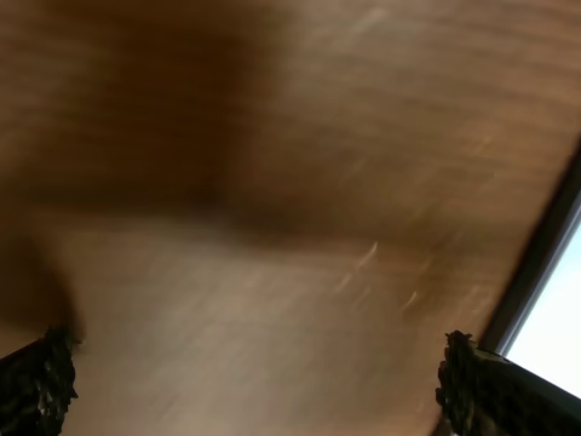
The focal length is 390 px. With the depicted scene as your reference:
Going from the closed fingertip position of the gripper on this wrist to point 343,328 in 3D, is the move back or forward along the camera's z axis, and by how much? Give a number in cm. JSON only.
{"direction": "forward", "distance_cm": 1.7}

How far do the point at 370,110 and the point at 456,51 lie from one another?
0.072ft

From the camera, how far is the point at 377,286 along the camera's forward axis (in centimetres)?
10.8

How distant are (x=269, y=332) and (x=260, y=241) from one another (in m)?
0.03

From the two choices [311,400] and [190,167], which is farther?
[311,400]

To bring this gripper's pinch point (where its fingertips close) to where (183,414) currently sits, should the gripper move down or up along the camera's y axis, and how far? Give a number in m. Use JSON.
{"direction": "down", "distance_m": 0.026}

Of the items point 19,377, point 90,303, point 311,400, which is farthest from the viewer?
point 311,400

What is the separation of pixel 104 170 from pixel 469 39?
0.278ft

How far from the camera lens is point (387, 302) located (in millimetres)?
111

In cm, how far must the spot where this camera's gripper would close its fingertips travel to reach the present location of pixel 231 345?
1.7

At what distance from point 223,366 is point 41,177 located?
69 mm

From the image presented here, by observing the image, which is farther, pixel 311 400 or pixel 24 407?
pixel 311 400

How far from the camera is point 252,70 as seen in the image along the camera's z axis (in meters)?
0.08

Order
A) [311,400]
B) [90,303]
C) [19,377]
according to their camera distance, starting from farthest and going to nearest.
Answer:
[311,400] → [90,303] → [19,377]

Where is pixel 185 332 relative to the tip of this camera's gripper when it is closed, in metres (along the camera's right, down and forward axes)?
(-0.021, -0.003, 0.010)

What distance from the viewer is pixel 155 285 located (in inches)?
3.88

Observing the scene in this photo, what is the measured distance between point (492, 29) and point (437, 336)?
0.08 meters

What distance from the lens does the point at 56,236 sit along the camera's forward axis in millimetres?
90

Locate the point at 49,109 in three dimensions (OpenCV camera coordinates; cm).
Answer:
(-5.1, -2.3, 7.9)

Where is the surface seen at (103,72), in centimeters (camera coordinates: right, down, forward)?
(-3.9, -3.0, 7.8)

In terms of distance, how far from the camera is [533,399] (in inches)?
2.76

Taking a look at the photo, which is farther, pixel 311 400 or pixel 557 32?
pixel 311 400

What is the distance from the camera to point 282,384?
117mm

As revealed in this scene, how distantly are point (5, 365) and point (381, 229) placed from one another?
8.7 centimetres

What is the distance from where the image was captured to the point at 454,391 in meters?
0.10

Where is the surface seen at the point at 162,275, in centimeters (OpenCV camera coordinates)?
(-3.2, 1.5, 9.8)

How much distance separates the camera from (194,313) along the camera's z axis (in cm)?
10.3
